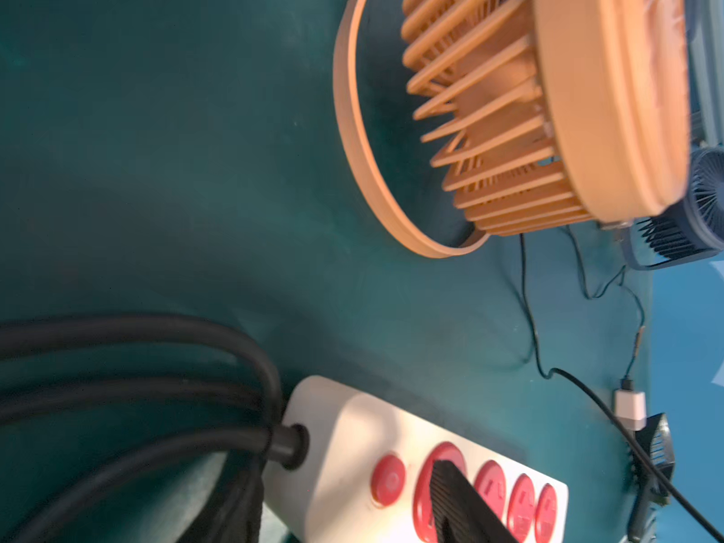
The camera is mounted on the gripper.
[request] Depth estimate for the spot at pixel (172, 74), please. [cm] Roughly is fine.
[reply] 10
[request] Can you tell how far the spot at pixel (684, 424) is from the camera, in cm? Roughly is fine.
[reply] 55
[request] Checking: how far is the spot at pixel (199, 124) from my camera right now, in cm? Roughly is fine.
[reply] 10
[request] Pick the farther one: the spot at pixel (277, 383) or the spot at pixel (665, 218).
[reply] spot at pixel (665, 218)
